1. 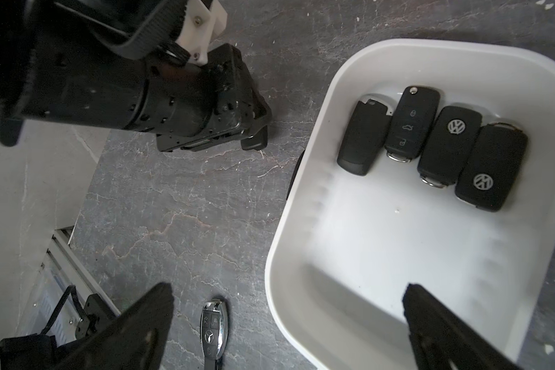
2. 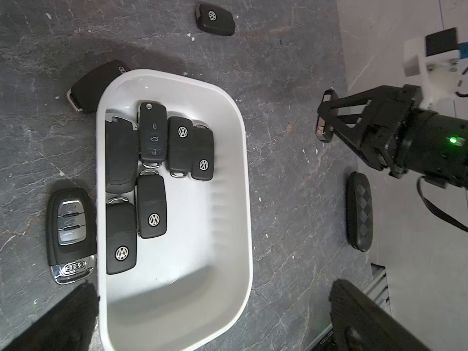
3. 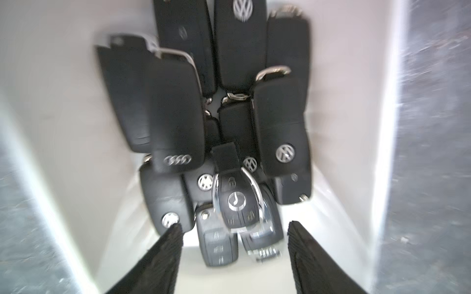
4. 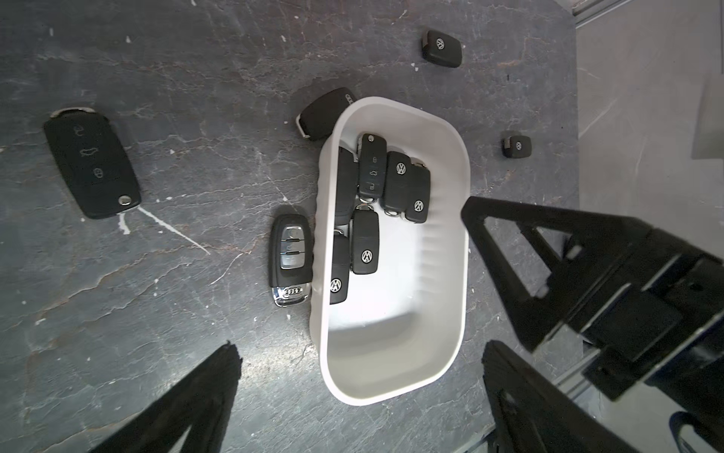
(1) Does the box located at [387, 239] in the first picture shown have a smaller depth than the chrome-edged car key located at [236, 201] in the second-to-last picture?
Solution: nope
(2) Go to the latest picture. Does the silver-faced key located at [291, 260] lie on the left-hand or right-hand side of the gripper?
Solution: left
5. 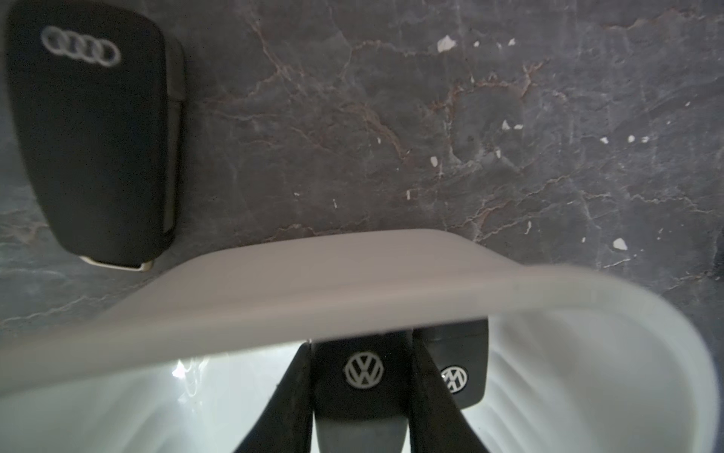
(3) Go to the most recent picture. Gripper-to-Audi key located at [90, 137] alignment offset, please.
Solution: left: 7.2 centimetres, up: 7.5 centimetres
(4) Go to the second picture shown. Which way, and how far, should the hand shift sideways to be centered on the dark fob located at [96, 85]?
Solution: left: 11.5 centimetres
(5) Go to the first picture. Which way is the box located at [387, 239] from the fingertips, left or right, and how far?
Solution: right: 9.0 centimetres
